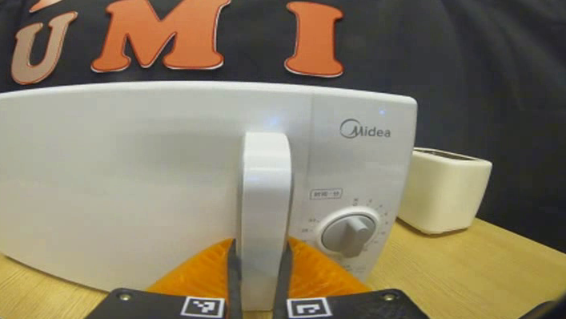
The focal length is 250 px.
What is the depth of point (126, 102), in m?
0.127
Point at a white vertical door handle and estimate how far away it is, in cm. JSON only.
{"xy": [266, 191], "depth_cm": 11.4}
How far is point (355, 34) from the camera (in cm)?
59.4
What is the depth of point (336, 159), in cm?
14.3
